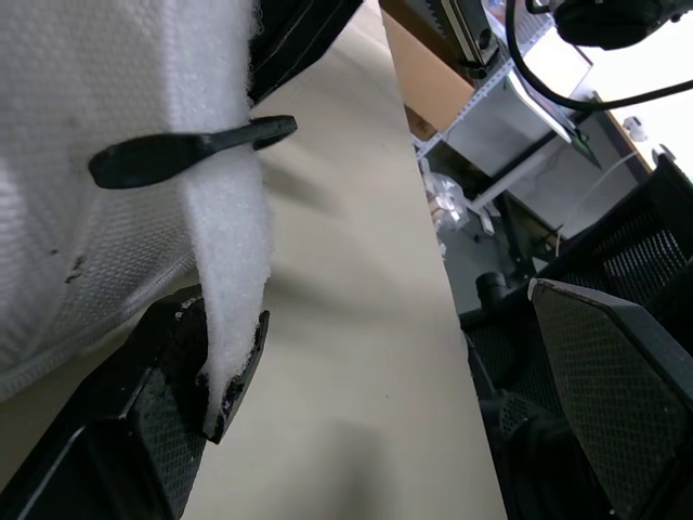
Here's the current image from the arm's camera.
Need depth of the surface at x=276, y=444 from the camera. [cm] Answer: Roughly 9.1 cm.
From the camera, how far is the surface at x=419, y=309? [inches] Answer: Around 6.0 in.
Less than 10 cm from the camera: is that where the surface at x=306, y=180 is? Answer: no
